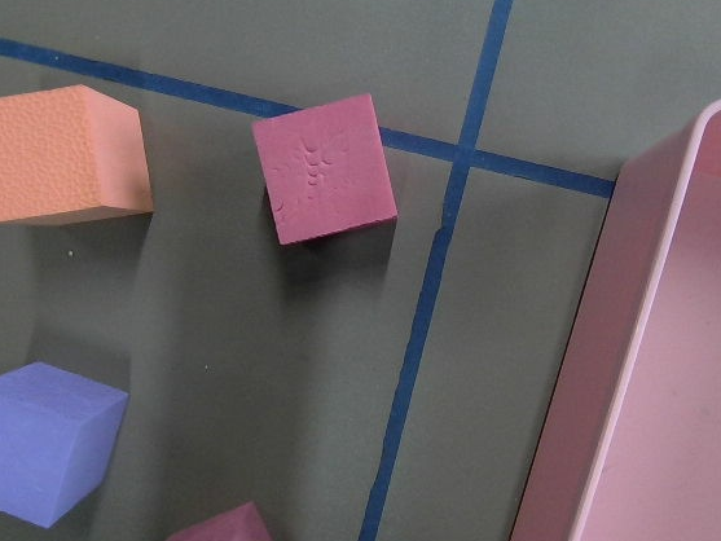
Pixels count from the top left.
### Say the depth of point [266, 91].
34.7 cm

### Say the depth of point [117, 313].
36.2 cm

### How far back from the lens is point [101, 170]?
30.1 cm

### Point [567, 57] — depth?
33.5 cm

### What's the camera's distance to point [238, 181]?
35.2 cm

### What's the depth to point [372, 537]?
36.0 cm

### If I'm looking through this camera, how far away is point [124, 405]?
36.4 cm

